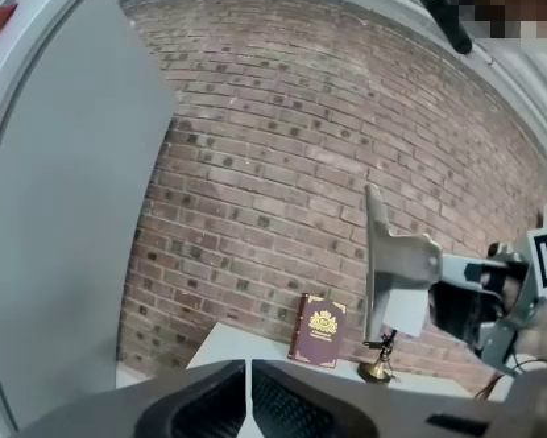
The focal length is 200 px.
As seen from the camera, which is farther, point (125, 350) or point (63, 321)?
point (125, 350)

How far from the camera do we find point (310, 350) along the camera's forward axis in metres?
0.54

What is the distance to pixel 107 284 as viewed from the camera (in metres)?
0.48

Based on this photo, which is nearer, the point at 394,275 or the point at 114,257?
the point at 394,275

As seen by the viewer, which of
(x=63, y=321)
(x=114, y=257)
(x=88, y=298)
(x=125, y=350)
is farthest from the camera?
(x=125, y=350)

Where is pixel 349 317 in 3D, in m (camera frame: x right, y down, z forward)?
(0.299, 0.358, 0.676)

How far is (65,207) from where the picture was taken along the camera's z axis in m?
0.30

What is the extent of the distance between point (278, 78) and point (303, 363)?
3.448ft

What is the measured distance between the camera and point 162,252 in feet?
2.17

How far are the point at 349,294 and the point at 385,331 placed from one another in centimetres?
22.6

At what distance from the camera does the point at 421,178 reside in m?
0.75

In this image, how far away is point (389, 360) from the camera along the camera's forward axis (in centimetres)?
66.2

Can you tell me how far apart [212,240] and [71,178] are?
46.5cm

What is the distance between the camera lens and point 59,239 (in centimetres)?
29.5

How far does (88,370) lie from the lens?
0.37 meters

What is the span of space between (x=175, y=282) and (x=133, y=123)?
55.1cm

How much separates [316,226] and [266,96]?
0.53m

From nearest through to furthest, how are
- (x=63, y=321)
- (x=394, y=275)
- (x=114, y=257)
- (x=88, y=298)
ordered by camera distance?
(x=394, y=275) < (x=63, y=321) < (x=88, y=298) < (x=114, y=257)

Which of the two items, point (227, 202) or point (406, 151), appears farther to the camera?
point (406, 151)

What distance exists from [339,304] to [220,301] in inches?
16.72

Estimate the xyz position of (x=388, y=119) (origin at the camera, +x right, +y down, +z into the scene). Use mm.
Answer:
(476, -423, 769)

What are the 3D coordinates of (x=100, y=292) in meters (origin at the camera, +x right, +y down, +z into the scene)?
(-0.535, 0.208, 0.450)

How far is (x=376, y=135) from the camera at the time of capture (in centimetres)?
75.7
